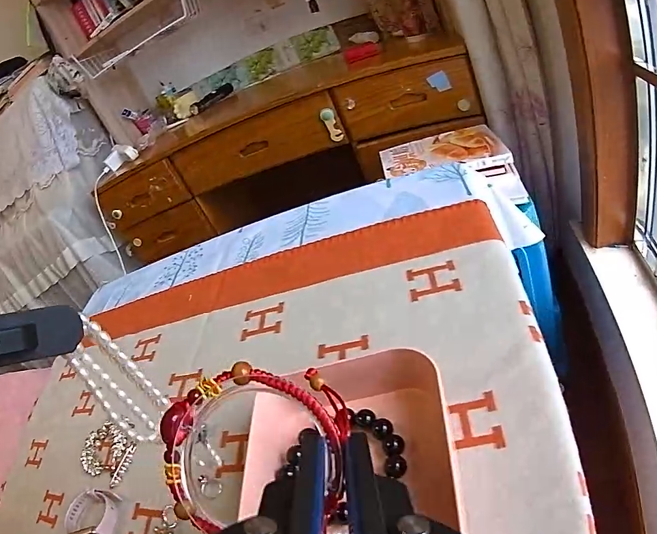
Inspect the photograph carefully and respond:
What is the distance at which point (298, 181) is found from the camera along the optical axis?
1.158m

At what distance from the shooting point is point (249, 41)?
1359 mm

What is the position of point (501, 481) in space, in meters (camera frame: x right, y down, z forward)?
(0.104, 0.124, 0.209)

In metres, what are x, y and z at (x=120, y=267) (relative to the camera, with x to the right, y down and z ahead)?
(-0.754, -0.020, 1.387)

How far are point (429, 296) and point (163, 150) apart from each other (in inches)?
39.41

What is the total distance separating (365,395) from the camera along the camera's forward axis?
0.291 meters

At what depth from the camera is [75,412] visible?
433 millimetres

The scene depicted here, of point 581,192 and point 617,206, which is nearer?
point 617,206

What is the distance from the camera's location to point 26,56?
117.9 centimetres

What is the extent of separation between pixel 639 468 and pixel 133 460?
74.5 cm

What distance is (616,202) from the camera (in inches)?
27.51

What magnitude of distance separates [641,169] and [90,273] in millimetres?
1578

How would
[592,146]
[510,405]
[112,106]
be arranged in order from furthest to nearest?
[112,106] → [592,146] → [510,405]

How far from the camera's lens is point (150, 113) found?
1.451 metres

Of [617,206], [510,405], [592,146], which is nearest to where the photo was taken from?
[510,405]

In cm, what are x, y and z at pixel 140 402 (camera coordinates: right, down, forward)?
(-20.4, 13.9, 39.7)

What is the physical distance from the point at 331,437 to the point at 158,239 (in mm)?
1309

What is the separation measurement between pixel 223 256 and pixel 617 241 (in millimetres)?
794

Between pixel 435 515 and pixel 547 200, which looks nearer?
pixel 435 515

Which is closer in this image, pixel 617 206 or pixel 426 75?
pixel 617 206

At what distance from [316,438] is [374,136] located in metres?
0.975

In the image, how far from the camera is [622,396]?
1.973 ft

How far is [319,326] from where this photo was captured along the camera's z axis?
379 mm
